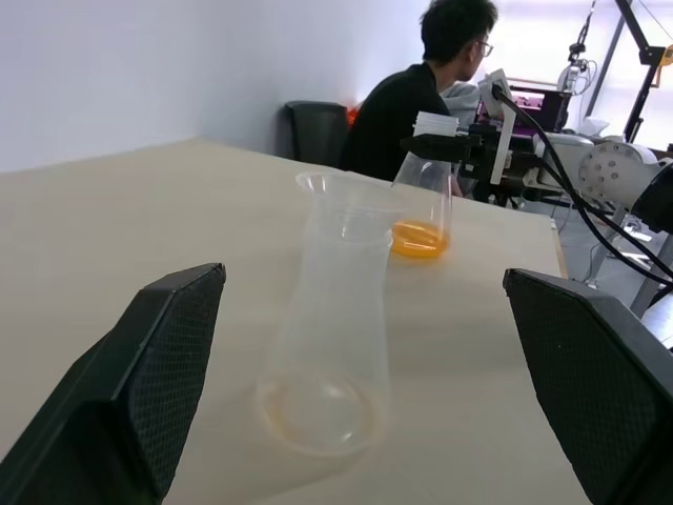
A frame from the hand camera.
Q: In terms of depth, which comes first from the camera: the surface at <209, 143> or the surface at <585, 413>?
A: the surface at <585, 413>
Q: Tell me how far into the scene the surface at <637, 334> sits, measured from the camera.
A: approximately 6.6 centimeters
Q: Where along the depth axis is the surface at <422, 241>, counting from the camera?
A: approximately 45.4 centimeters
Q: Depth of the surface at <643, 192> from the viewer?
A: approximately 35.6 centimeters
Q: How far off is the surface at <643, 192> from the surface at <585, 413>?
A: approximately 37.4 centimeters
